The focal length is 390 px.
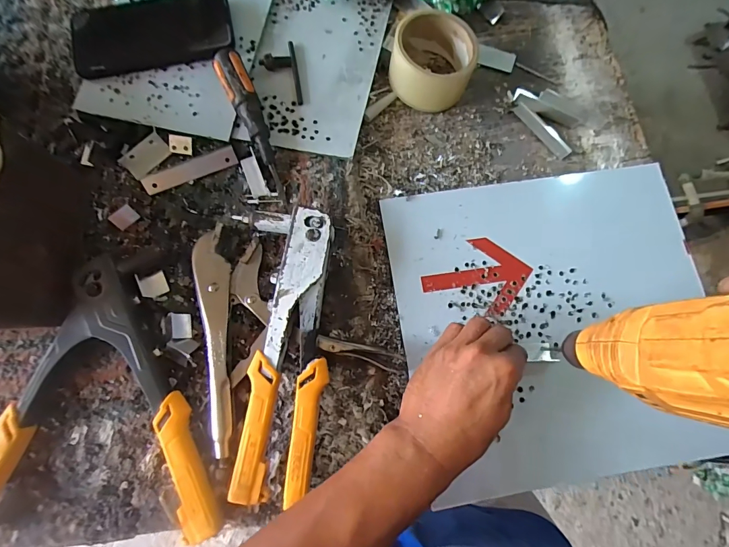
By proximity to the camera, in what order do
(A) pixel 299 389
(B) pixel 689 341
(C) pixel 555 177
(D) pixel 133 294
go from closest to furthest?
(B) pixel 689 341 → (A) pixel 299 389 → (D) pixel 133 294 → (C) pixel 555 177

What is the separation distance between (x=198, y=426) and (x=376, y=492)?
0.173 m

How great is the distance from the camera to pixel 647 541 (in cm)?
114.1

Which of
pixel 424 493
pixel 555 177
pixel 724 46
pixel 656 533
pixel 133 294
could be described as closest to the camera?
pixel 424 493

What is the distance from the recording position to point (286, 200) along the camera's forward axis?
386mm

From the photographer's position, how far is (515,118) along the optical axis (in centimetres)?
43.3

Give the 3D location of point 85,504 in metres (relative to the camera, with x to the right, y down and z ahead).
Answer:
(-0.237, 0.197, 0.333)

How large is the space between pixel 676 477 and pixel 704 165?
46.56 inches

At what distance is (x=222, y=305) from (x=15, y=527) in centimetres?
25.1

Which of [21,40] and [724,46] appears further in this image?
[724,46]

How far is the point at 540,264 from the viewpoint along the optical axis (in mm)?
384

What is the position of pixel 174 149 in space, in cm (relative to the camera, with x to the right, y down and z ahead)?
(-19.3, -12.6, 39.8)

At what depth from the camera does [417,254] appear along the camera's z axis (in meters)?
0.383

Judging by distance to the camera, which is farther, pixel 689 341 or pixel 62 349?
pixel 62 349

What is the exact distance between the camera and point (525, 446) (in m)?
0.344

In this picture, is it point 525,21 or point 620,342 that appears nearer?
point 620,342

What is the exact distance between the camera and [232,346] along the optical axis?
35.3 cm

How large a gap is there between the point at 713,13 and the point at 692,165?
0.681m

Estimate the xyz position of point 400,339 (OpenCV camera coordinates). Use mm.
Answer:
(34, 61, 365)

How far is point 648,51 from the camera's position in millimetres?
1592

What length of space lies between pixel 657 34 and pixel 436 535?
207.3 centimetres

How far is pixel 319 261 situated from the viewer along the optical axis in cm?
33.8

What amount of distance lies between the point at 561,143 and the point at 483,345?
0.881ft
